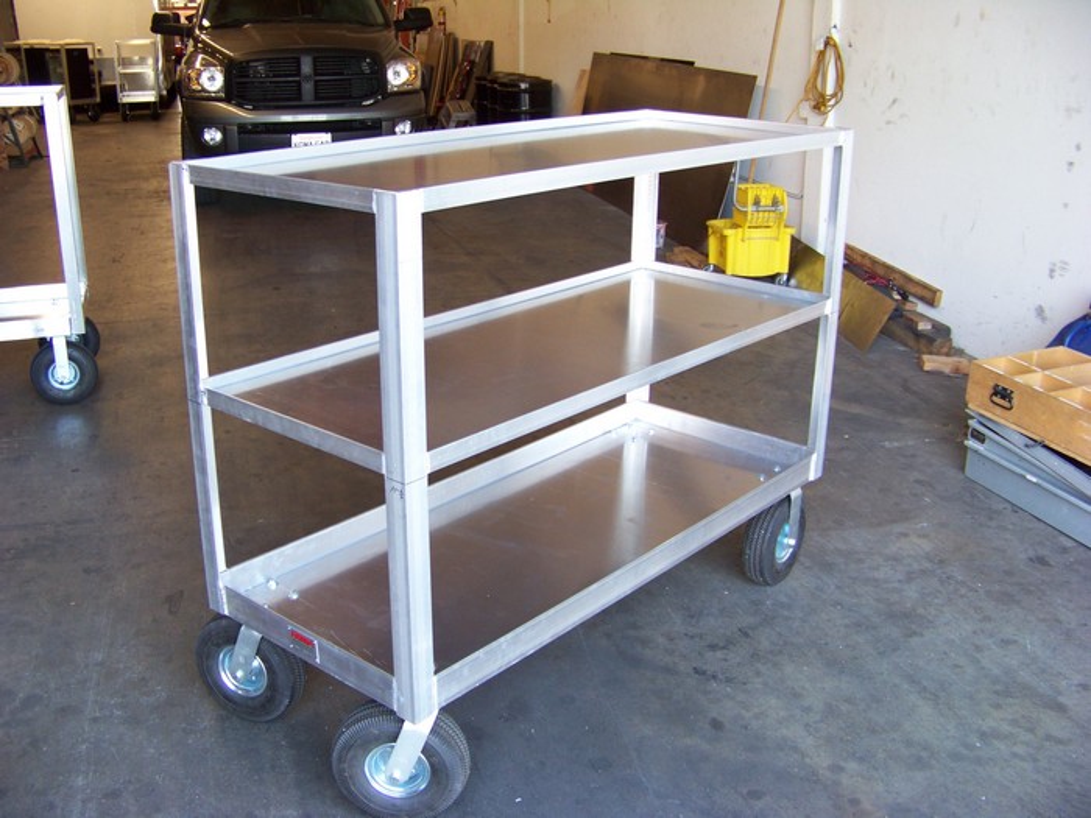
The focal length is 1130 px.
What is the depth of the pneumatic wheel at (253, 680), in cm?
245.7
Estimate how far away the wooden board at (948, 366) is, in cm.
498.9
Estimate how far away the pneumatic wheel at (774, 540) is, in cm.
308.1
